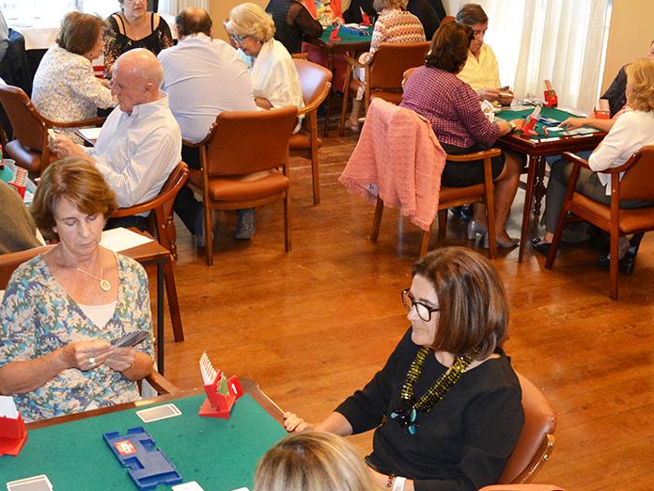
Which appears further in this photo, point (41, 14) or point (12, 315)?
point (41, 14)

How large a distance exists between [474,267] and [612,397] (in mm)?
2311

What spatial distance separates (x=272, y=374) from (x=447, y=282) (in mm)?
2133

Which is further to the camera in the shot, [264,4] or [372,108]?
[264,4]

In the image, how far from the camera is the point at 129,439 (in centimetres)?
271

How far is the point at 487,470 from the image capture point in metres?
2.66

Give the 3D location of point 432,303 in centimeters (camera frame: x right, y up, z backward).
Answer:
(27, -15, -272)

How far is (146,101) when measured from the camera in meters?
5.06

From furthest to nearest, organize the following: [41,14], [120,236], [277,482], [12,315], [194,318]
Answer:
[41,14], [194,318], [120,236], [12,315], [277,482]

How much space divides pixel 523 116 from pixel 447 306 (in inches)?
161

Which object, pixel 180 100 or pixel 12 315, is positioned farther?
pixel 180 100

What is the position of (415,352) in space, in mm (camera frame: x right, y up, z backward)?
(251, -302, -2969)

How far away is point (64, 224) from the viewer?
311 centimetres

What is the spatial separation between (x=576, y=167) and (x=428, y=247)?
0.99 meters

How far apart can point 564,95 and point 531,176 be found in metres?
3.54

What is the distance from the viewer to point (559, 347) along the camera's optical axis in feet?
17.1

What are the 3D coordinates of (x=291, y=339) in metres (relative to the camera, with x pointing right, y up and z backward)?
(-0.17, -0.45, -5.06)

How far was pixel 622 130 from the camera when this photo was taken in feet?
18.5

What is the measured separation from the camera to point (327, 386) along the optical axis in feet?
15.2

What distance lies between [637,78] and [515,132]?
762 mm

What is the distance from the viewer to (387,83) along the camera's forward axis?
8153 millimetres

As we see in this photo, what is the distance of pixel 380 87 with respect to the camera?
8.15 meters

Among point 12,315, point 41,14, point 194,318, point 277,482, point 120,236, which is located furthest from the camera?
point 41,14
